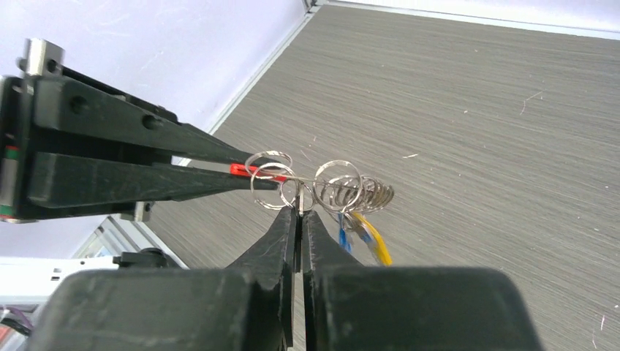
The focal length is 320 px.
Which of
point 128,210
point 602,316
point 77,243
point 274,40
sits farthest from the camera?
point 274,40

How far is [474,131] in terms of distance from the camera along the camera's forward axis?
51.4cm

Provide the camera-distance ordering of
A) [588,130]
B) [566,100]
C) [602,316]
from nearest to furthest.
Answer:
[602,316]
[588,130]
[566,100]

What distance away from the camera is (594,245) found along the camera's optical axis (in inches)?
15.24

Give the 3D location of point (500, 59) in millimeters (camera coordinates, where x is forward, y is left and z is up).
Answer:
(564, -351, 216)

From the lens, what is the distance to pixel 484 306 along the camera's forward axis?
0.032 meters

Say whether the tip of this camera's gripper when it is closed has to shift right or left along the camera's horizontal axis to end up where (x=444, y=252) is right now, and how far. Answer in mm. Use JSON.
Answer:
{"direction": "right", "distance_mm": 198}

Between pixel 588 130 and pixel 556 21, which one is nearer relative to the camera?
pixel 588 130

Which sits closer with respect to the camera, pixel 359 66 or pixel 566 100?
pixel 566 100

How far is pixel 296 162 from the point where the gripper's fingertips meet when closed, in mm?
463

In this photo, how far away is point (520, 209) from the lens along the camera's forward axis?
17.13 inches

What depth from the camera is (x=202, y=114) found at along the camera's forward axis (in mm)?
791

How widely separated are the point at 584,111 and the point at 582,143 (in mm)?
58

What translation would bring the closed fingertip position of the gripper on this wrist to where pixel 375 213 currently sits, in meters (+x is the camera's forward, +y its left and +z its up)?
(0.355, -0.114, -0.037)

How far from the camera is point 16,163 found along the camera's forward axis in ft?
0.417

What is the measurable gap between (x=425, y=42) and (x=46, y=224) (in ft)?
2.783

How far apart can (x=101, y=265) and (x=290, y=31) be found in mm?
695

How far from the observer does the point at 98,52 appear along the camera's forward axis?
57.7 centimetres

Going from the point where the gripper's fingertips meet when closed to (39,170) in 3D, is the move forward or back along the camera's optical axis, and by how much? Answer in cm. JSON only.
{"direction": "back", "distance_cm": 2.3}

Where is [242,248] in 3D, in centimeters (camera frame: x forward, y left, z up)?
(55.7, 11.2, -12.2)

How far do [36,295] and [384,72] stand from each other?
656 millimetres

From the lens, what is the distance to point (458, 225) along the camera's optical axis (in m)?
0.453

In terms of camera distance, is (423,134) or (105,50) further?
(105,50)

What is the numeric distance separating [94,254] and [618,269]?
87.7cm

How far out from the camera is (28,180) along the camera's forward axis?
0.420 ft

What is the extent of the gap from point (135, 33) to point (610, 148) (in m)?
0.810

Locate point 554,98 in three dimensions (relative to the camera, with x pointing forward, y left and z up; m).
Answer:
(0.494, -0.393, 0.128)
